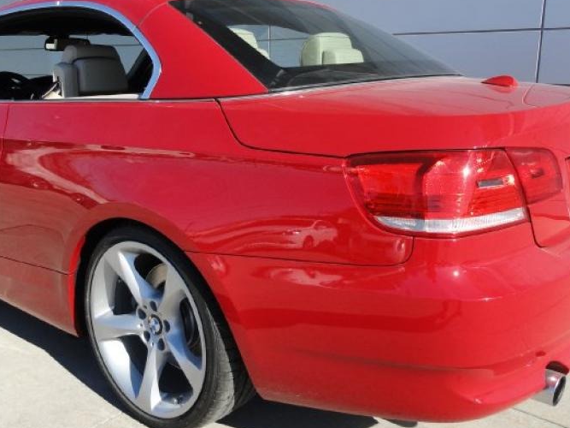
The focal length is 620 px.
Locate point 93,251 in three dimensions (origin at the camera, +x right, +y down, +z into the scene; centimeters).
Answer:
(-71, 14, 226)

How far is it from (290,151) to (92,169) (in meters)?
0.82

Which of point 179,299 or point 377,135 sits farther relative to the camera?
point 179,299

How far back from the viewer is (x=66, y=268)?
7.61 ft

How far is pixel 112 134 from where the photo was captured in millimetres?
2086

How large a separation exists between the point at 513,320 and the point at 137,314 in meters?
1.27

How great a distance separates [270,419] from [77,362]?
936 mm

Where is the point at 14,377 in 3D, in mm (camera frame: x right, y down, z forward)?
(-1114, 676, 2532)

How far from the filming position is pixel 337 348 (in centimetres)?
168

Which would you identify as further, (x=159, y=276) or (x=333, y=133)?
(x=159, y=276)

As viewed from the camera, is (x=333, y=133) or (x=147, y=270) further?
(x=147, y=270)

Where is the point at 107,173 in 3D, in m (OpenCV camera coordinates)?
(-0.60, -0.14, 2.07)

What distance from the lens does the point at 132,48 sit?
3.44 metres

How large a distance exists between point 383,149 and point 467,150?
200 millimetres

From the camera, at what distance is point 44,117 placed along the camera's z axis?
2328 millimetres

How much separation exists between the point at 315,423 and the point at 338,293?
86 cm

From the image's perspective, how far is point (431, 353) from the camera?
157 cm

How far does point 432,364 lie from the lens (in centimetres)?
158

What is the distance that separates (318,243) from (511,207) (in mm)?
495

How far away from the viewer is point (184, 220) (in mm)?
1859

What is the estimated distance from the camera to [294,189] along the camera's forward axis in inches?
65.3
